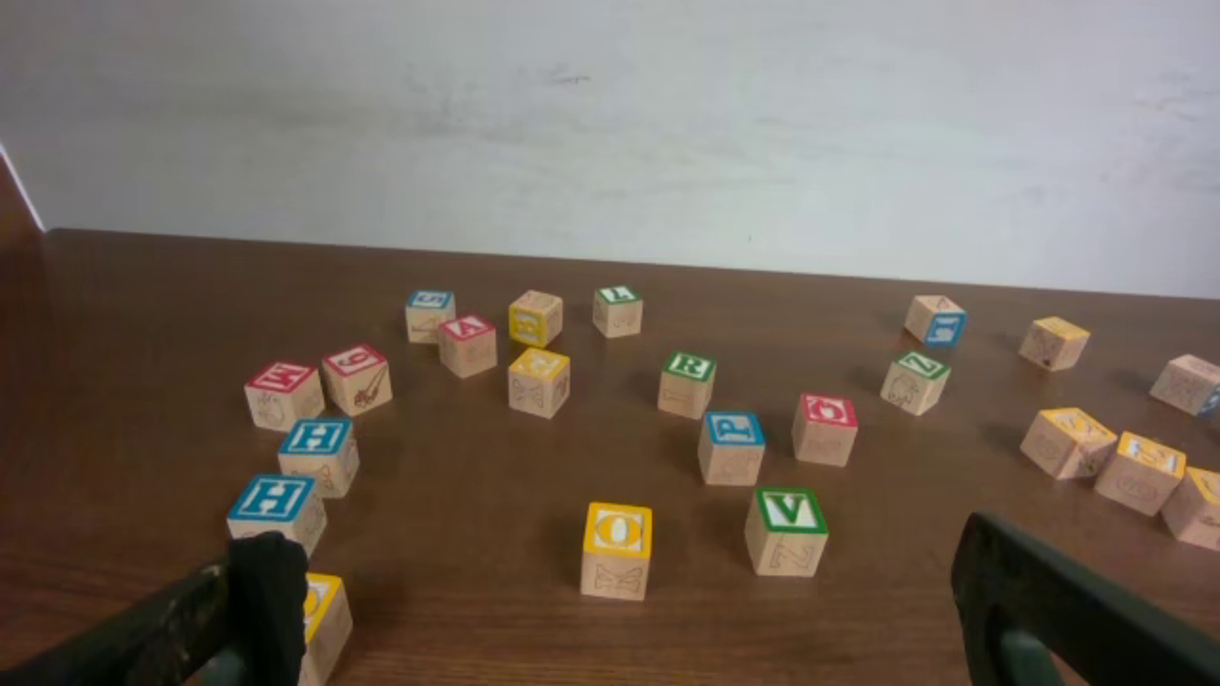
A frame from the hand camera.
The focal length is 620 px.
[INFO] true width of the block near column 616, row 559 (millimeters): 31
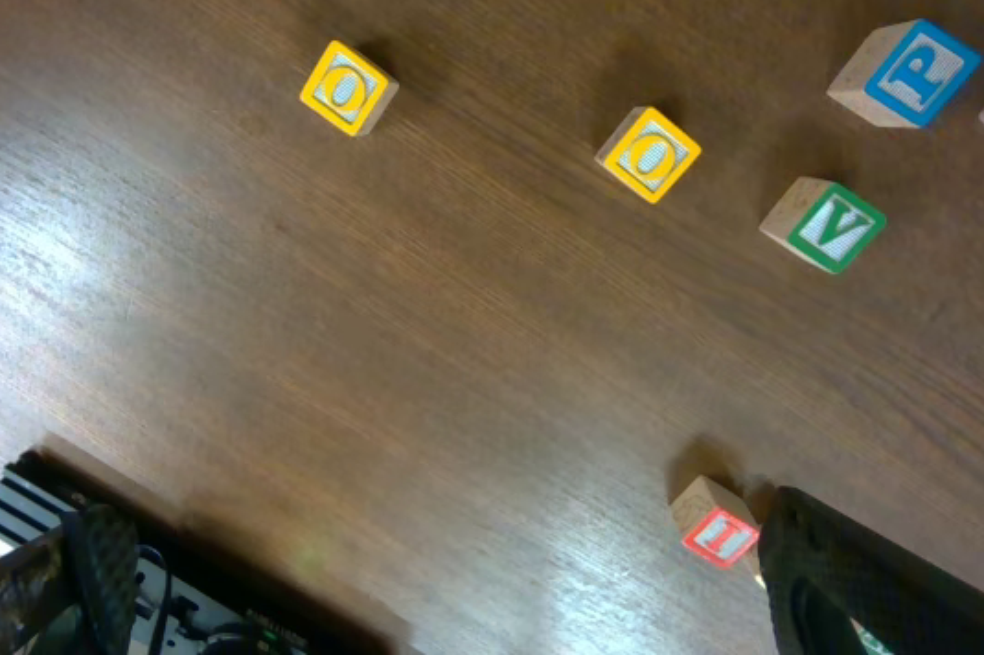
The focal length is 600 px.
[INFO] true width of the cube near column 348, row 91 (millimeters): 34
